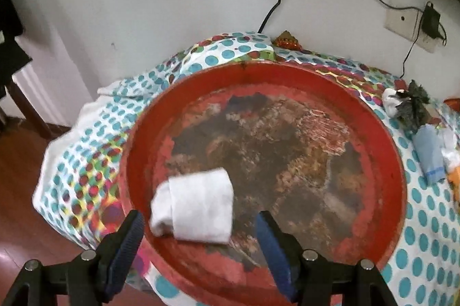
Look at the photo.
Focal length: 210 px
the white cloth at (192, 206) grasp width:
63 millimeters.
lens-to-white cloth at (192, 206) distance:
156 millimeters.
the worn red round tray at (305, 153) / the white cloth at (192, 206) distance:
155 millimeters.
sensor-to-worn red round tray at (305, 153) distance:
226 millimeters.
